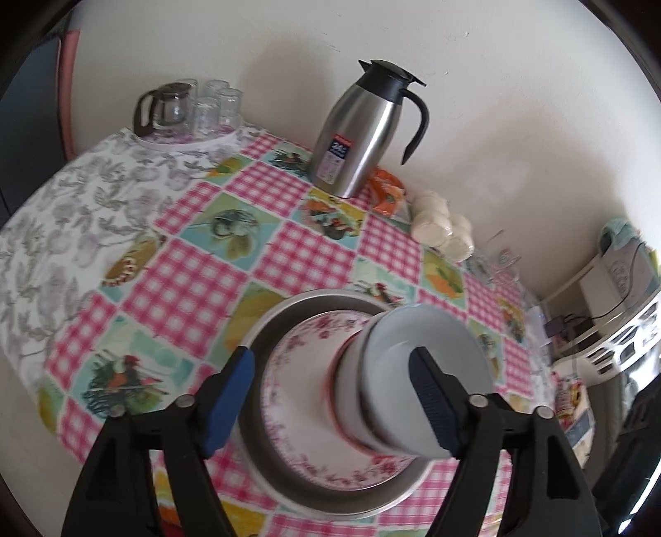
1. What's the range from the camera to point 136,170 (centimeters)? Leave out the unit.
33
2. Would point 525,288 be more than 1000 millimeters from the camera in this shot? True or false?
false
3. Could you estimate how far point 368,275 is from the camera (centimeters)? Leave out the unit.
39
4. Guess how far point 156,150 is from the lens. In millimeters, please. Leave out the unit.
369
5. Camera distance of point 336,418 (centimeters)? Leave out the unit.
17
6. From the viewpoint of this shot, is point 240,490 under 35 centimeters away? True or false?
true
